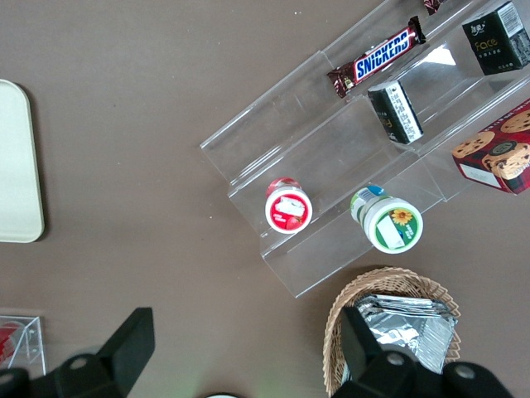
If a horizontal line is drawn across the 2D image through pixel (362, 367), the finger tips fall above it.
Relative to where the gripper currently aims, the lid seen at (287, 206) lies 0.030 meters right and 0.017 meters up.
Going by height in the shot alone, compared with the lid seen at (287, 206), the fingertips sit lower.
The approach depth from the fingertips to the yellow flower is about 0.161 meters.
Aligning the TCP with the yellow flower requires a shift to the right.
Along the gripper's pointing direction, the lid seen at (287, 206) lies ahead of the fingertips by 0.219 meters.
